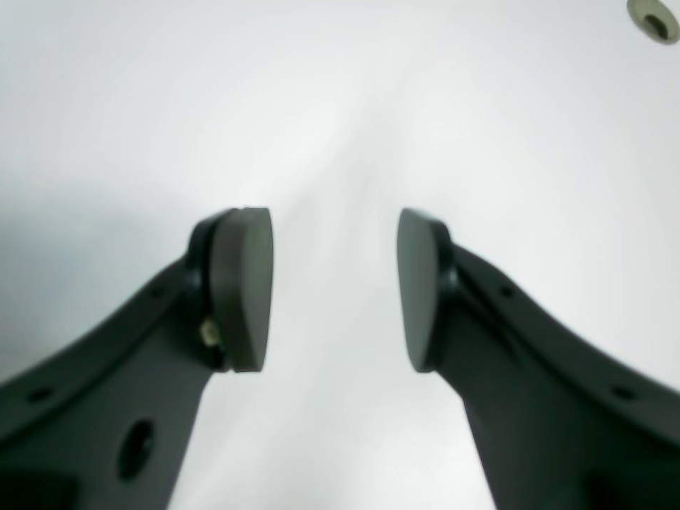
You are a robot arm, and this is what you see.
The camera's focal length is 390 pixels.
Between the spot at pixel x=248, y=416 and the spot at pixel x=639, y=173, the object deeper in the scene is the spot at pixel x=639, y=173.
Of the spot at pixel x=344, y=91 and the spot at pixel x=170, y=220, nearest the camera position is the spot at pixel x=170, y=220.
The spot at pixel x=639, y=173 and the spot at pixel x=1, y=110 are 20.7 inches apart.
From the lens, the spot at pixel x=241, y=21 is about 12.7 inches away.
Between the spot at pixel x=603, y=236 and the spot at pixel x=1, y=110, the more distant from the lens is the spot at pixel x=603, y=236.
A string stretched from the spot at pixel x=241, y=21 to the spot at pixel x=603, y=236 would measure 14.2 inches.
